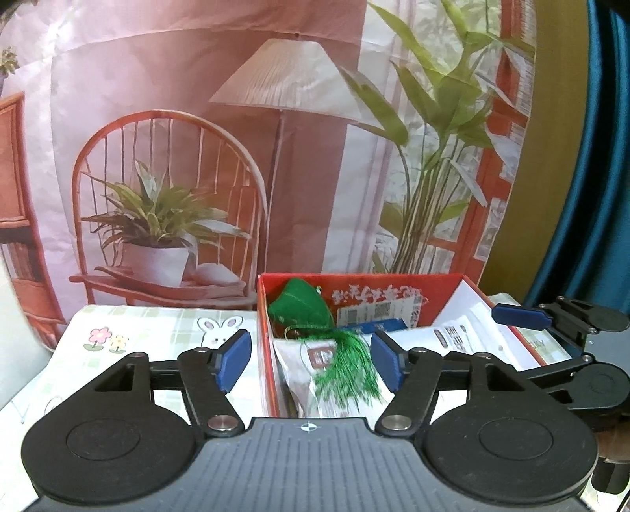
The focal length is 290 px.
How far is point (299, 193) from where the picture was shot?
1.607 feet

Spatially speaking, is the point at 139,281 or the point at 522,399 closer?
the point at 522,399

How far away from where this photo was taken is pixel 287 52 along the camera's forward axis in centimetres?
36.4

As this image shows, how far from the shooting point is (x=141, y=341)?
37.2cm

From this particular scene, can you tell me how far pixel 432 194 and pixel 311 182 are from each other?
0.228 m

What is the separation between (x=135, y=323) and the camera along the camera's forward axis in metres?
0.403

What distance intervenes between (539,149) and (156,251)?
85.5 centimetres

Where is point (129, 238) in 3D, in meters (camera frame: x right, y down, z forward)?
(-0.348, -0.053, 0.489)

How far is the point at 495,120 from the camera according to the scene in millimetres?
435

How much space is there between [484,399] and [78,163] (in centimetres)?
62.8

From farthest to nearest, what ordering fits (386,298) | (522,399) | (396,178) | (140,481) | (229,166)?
(396,178) → (229,166) → (386,298) → (522,399) → (140,481)

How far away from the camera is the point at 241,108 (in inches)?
15.90

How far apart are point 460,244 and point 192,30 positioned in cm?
65.0

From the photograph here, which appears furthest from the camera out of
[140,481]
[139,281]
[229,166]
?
[139,281]

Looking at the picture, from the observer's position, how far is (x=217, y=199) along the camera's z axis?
1.564 feet

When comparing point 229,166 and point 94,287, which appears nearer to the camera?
point 229,166

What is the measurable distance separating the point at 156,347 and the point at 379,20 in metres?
0.612

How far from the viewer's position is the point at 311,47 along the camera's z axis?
14.21 inches

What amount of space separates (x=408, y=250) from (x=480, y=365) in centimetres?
50.7

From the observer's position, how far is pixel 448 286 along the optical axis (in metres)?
0.404

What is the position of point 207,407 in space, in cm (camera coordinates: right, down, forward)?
(-2.6, 3.6, 6.5)

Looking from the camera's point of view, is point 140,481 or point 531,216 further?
point 531,216

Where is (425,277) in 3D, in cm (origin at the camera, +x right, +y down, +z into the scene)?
(16.1, 1.7, 38.6)
